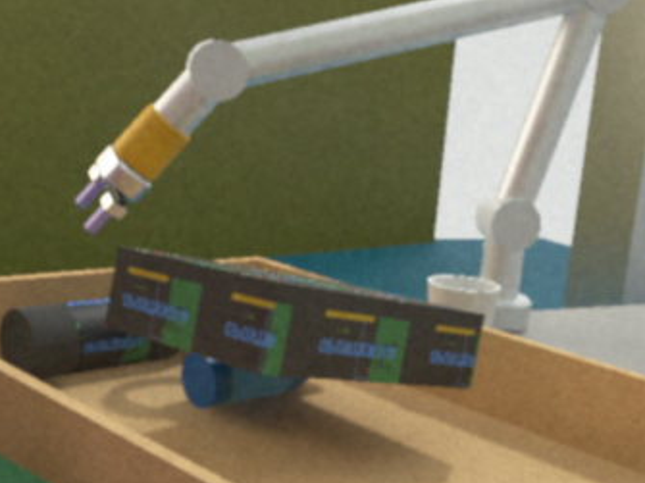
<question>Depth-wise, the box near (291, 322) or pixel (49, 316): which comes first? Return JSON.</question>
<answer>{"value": "box near (291, 322)"}</answer>
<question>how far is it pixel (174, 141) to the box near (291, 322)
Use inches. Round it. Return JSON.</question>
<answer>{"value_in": 19}</answer>
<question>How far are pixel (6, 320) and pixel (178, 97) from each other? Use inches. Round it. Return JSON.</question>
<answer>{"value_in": 12}</answer>
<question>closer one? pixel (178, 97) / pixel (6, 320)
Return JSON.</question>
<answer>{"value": "pixel (6, 320)"}</answer>
